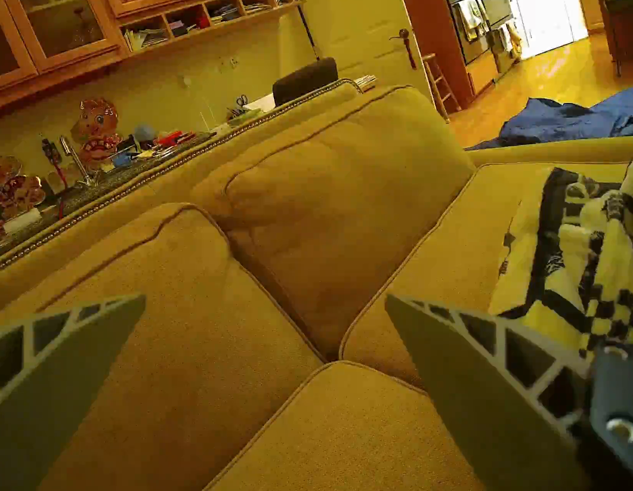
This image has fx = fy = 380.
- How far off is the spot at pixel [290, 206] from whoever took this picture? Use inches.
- 23 inches.
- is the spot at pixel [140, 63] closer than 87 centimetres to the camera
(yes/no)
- No.
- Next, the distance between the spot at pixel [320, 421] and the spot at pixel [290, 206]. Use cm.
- 31 centimetres.
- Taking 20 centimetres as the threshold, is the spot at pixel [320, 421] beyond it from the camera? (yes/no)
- Yes.
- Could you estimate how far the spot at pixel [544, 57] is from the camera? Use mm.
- 4048 millimetres.
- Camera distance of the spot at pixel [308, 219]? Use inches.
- 24 inches.
